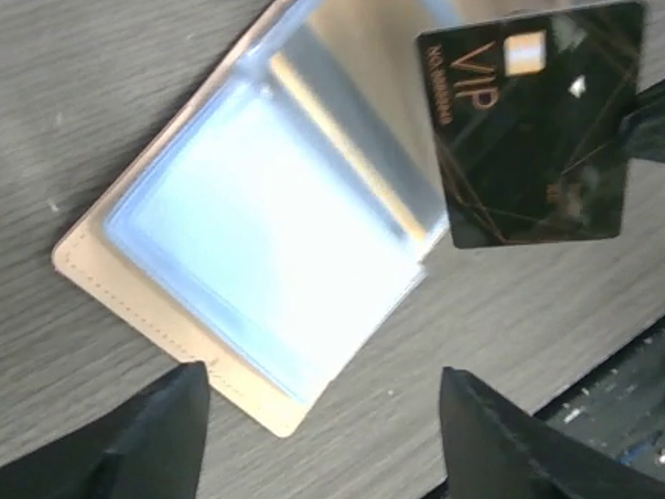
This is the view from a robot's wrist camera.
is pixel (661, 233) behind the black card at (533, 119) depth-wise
Yes.
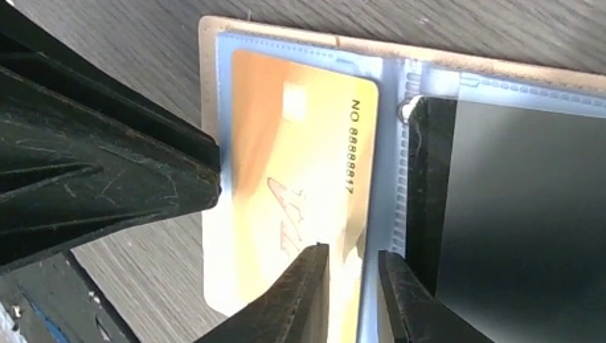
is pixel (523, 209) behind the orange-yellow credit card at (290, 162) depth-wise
No.
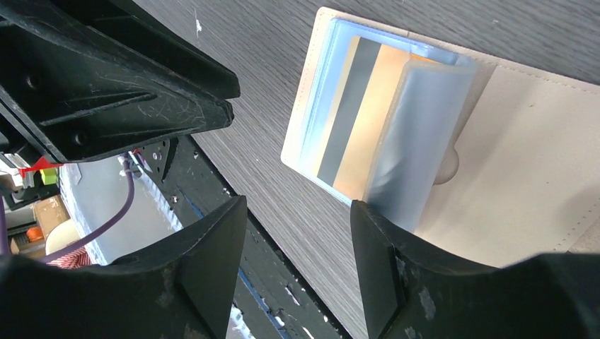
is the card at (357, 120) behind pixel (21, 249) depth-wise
No.
